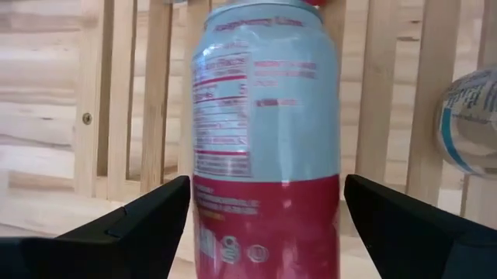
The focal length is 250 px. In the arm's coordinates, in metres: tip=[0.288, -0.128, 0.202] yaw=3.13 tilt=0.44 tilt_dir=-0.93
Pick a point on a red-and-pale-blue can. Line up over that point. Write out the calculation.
Red-and-pale-blue can: pixel (266, 128)
Spot straight below the gripper: (270, 183)
Gap right in the image ≈ 0.006 m
Gap up in the image ≈ 0.023 m
Image right, in the arm's axes = (cos(yaw), sin(yaw)) = (cos(3.13), sin(3.13)) = (-1.000, 0.012)
Image up, in the arm's axes = (-sin(yaw), cos(yaw)) = (-0.012, -1.000)
Move = gap right · image right + gap up · image up = 0.006 · (-1.000, 0.012) + 0.023 · (-0.012, -1.000) = (-0.006, -0.023) m
Target = tip + move = (0.288, -0.128) + (-0.006, -0.023) = (0.282, -0.151) m
Length of the move = √((-0.006)² + (-0.023)²) = 0.024 m
Already lined up (within 0.02 m)? 0.024 ≥ 0.02, so no
